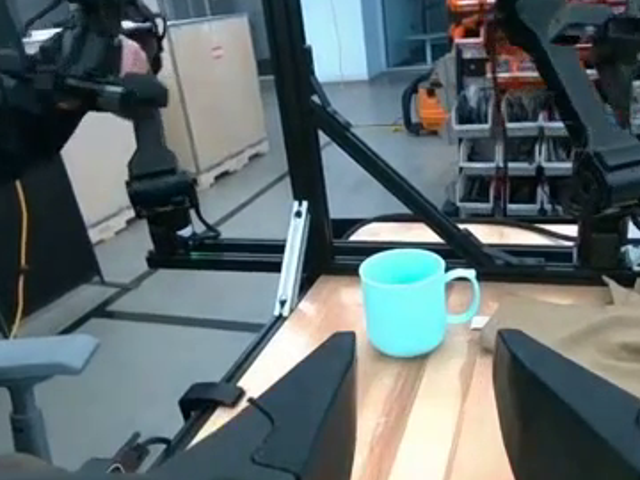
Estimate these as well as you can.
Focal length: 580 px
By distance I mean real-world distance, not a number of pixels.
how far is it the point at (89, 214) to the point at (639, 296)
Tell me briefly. roughly 327.5 cm
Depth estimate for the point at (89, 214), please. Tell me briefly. Somewhere near 341.3 cm.
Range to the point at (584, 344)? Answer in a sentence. That's 53.8 cm.
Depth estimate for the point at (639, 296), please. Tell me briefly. 59.7 cm, roughly.
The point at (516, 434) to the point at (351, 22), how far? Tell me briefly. Approximately 584.8 cm.
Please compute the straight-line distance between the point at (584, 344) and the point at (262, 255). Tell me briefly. approx 45.8 cm
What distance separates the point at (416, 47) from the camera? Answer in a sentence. The point at (416, 47) sits about 553.9 cm away.
